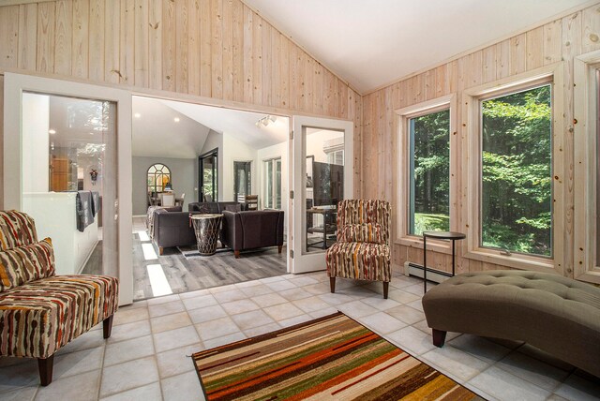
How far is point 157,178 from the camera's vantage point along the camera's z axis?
12.3 metres

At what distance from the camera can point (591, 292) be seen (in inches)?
70.9

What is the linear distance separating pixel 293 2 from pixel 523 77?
2.45 m

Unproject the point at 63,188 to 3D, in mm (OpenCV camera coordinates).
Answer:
(-2191, -108, 2607)

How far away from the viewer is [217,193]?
9859 mm

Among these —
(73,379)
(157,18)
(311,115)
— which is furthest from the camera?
(311,115)

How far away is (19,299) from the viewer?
5.27ft

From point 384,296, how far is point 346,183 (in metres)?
1.75

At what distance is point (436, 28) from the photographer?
2887 millimetres

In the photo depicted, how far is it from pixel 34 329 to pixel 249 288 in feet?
6.53

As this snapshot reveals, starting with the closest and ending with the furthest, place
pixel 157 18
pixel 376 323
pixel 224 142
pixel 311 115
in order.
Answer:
pixel 376 323 → pixel 157 18 → pixel 311 115 → pixel 224 142

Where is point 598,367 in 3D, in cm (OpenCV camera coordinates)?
(151, 85, 142)

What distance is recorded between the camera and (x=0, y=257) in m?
1.77

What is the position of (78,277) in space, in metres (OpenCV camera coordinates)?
(-1.62, 0.56, 2.06)

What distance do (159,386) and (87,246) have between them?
6.69 feet

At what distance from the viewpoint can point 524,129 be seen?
2748mm

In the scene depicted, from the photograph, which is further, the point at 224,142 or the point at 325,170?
the point at 224,142

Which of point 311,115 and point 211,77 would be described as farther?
point 311,115

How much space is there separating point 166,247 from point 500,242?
17.2ft

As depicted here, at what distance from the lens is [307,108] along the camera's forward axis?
3840mm

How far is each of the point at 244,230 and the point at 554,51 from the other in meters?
4.37

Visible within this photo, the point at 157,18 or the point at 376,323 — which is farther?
the point at 157,18

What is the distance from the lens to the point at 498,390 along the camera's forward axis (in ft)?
5.16
